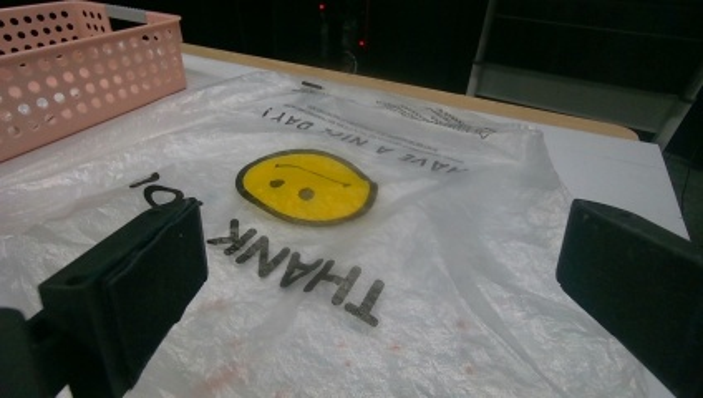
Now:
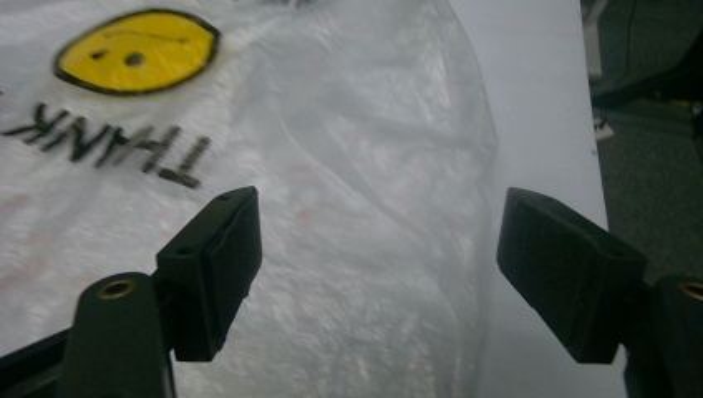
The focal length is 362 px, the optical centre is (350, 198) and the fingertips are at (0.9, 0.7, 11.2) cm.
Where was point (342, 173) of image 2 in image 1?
[506, 338]
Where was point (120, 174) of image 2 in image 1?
[309, 300]
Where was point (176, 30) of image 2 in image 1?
[336, 173]
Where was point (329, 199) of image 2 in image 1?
[499, 362]
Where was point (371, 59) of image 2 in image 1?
[505, 230]
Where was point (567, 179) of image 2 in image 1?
out of view
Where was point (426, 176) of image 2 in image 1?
[584, 359]
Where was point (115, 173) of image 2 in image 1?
[304, 297]
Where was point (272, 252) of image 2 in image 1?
out of view
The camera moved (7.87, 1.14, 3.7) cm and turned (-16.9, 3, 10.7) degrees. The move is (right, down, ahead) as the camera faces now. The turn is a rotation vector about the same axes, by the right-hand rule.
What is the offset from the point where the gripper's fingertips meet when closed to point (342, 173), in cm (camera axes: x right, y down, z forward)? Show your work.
Same point in image 1: (506, 338)
Lens distortion: small
With the camera's turn undone = (506, 338) rotated by (16.9, -3, -10.7) degrees = (488, 197)
Parallax in x = 488 - 342 = 146 px
Pixels from centre = 488 - 350 = 138 px
Depth = (focal length · move right - pixels from centre · move ahead) / parallax = (362 · 7.87 - 138 · 3.7) / 146 = (2848.94 - 510.6) / 146 = 2338.34 / 146 = 16.0 cm
Right of the camera = (x - centre x) · depth / focal length = (342 - 350) · 16.0 / 362 = -0.4 cm
Down from the camera = (y - centre y) · depth / focal length = (173 - 198) · 16.0 / 362 = -1.1 cm
Offset = (right, down, depth) - fingertips = (-0.4, -1.1, 16.0) - (0.9, 0.7, 11.2) = (-1.3, -1.8, 4.8) cm
Between the fingers? no
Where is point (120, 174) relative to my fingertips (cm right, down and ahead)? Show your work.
Same point in image 1: (309, 300)
Lens distortion: small
With the camera's turn undone = (309, 300) rotated by (16.9, -3, -10.7) degrees = (301, 199)
Parallax in x = 301 - 120 = 181 px
Pixels from centre = 301 - 350 = -49 px
Depth = (focal length · move right - pixels from centre · move ahead) / parallax = (362 · 7.87 - (-49) · 3.7) / 181 = (2848.94 - (-181.3)) / 181 = 3030.24 / 181 = 16.7 cm
Right of the camera ≈ -10.8 cm
Down from the camera ≈ -1.1 cm
Offset = (right, down, depth) - fingertips = (-10.8, -1.1, 16.7) - (0.9, 0.7, 11.2) = (-11.7, -1.8, 5.5) cm
Between the fingers? no
